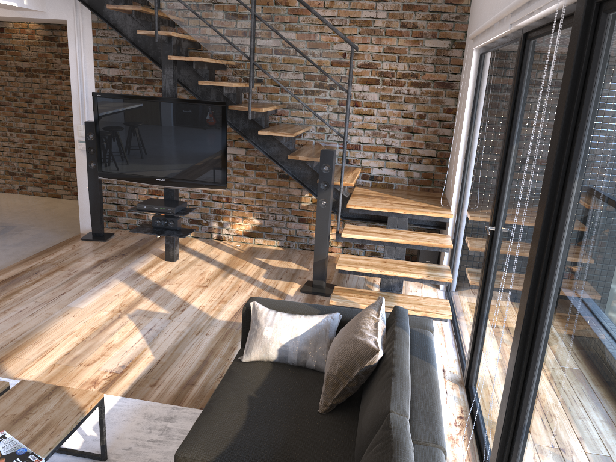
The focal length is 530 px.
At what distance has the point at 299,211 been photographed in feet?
18.2

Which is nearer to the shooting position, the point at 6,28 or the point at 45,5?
the point at 45,5

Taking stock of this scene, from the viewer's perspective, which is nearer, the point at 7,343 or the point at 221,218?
the point at 7,343

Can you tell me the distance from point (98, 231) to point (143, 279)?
51.6 inches

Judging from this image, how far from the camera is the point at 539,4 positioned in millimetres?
2125

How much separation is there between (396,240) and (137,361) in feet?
7.00

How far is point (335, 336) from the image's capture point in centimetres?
256

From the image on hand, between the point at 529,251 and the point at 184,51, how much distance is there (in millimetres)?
3748

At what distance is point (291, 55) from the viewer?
4.19 m

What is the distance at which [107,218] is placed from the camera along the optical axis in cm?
594

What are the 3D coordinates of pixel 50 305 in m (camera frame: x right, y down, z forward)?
(-1.92, 0.49, 3.99)

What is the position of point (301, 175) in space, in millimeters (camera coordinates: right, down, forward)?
(-59, -588, 4957)

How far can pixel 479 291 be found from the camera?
3.11 metres

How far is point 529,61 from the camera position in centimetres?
263

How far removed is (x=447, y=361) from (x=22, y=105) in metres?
7.04

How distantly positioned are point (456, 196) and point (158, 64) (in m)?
2.92

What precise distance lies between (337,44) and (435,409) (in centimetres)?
391

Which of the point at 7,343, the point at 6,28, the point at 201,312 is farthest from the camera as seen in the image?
the point at 6,28

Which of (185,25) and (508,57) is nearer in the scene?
(508,57)

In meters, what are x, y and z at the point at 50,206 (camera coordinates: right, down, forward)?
(-3.61, -0.46, 7.49)

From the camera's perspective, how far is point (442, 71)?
194 inches

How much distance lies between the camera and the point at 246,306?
2.80m

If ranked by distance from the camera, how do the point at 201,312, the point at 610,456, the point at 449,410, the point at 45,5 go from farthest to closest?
the point at 45,5 → the point at 201,312 → the point at 449,410 → the point at 610,456
